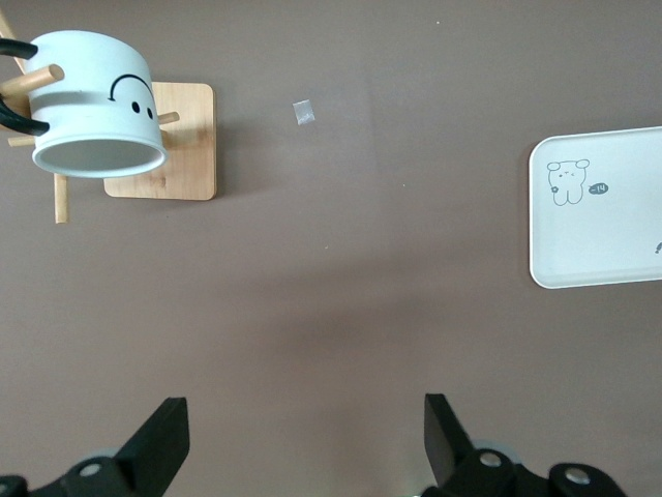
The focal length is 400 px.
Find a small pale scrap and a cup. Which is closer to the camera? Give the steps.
Small pale scrap: at (302, 113), depth ≈ 56.1 cm
Cup: at (94, 109), depth ≈ 28.8 cm
Depths: 28.8 < 56.1
Closer: cup
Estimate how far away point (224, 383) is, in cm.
63.7
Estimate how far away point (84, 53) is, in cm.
29.1
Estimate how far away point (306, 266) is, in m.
0.600
